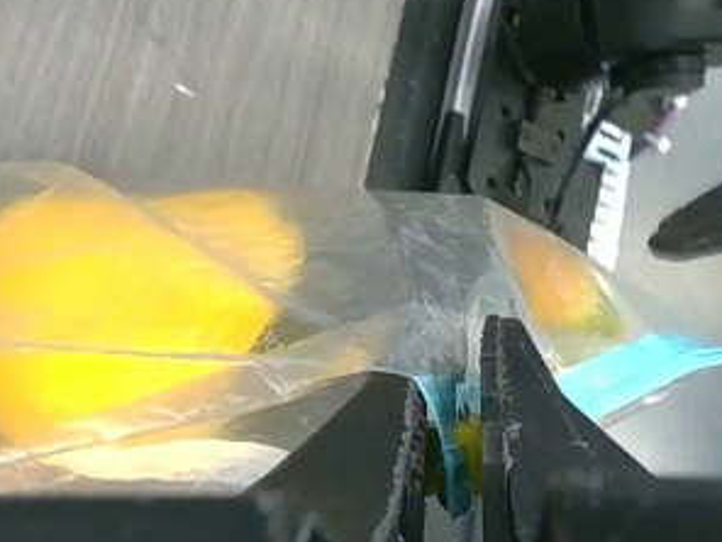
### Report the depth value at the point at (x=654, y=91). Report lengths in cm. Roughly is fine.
43

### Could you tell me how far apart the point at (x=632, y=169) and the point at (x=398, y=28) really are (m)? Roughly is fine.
0.18

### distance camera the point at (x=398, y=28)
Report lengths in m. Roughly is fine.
0.49

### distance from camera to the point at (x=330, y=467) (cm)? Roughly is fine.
9

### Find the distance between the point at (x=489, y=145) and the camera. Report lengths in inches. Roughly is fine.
20

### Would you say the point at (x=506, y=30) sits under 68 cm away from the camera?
Yes

